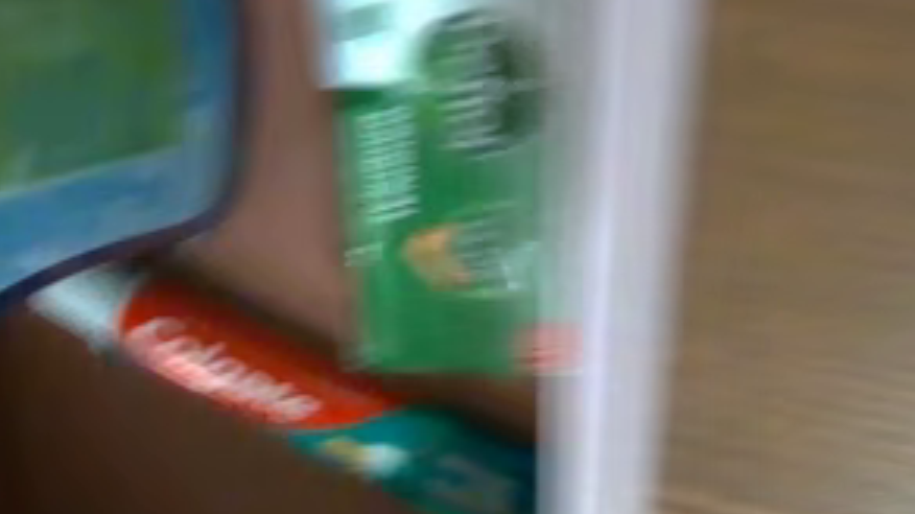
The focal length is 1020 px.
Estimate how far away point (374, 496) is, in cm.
27.4
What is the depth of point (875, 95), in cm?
21.0
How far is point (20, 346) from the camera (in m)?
0.286
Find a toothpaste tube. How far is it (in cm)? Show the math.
Position in the image: (405, 446)
Opposite edges: (279, 435), (318, 356)
Span in the image = √((318 - 279)² + (435 - 356)²) = 88 px
Actual span ≈ 2.2 cm
Depth = focal length · actual span / span in the image = 1020 · 2.2 / 88 = 25.5 cm
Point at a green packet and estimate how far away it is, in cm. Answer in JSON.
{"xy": [433, 20], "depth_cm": 19.8}
